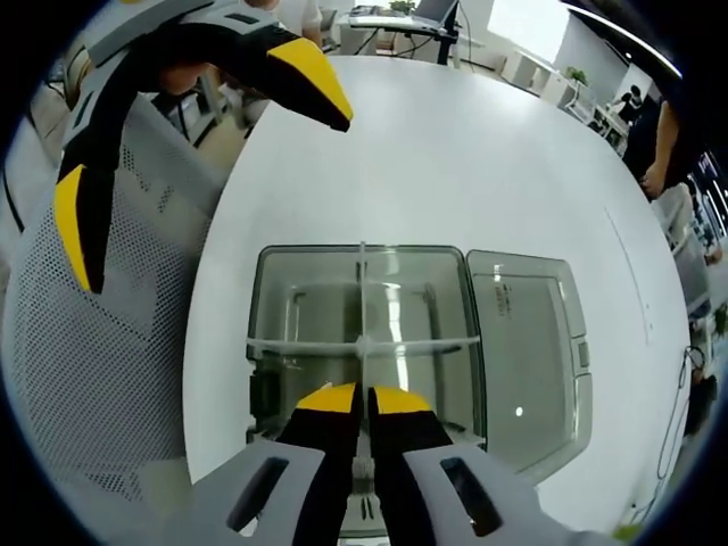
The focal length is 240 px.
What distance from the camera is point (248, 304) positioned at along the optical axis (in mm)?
162

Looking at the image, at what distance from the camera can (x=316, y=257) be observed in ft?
0.435

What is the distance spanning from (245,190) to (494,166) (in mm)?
283

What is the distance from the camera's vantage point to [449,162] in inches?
9.25

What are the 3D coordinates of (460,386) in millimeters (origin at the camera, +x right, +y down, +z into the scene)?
(57, 64, 125)

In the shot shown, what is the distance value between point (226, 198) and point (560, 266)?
1.023ft

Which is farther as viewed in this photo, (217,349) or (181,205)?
(181,205)

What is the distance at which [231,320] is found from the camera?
6.13 inches

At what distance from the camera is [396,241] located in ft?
0.613

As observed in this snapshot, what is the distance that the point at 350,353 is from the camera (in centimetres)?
14.6

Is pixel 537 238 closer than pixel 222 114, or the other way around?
pixel 537 238

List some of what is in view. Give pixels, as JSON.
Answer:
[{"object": "near-to-far divider", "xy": [423, 342]}]

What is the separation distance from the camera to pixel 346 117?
0.074m

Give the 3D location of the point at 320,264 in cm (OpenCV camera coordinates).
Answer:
(-2.6, -0.8, 14.1)

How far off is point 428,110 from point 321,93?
0.308 meters

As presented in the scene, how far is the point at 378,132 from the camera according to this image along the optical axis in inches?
9.89

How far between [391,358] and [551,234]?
219 mm

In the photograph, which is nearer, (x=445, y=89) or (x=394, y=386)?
(x=394, y=386)
